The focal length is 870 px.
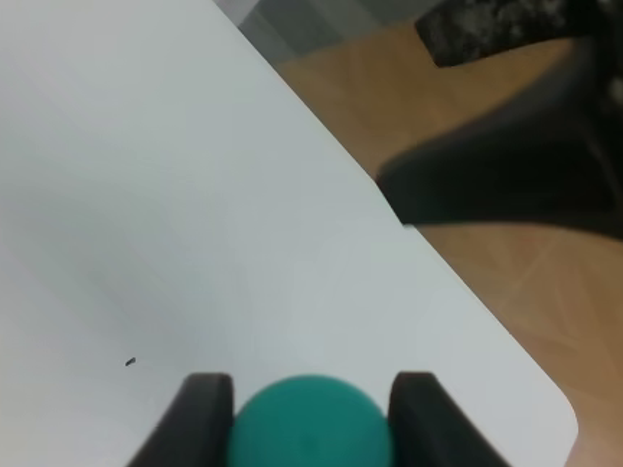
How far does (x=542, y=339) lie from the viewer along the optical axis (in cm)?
231.2

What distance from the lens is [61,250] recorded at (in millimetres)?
461

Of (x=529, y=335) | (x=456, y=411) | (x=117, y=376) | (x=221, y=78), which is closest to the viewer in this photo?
(x=456, y=411)

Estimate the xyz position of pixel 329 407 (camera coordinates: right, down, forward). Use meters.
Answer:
(0.002, 0.022, 0.109)

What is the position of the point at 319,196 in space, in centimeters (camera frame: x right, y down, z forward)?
(0.5, -2.5, 60.3)

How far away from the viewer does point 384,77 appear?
2.39 m

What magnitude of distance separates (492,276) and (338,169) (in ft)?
5.80

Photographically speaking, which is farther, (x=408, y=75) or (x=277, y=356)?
(x=408, y=75)

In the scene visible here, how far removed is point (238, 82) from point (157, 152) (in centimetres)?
11.0

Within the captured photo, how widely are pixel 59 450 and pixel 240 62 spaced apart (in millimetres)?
332

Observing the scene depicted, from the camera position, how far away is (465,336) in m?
0.60

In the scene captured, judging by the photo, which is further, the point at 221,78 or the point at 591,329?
the point at 591,329

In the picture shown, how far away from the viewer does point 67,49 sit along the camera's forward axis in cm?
54.8

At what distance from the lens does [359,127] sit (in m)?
2.19

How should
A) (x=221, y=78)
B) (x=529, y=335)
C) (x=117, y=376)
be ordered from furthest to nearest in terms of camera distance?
(x=529, y=335) → (x=221, y=78) → (x=117, y=376)

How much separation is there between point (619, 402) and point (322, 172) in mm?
1971

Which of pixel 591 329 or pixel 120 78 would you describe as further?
pixel 591 329

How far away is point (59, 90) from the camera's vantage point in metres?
0.53

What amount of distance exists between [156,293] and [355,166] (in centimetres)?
22.3

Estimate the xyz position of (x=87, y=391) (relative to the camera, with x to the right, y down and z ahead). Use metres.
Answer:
(-0.109, 0.077, 0.425)

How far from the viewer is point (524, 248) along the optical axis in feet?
8.23

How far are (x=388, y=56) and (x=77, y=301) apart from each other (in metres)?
2.11

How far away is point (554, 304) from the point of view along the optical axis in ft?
8.01
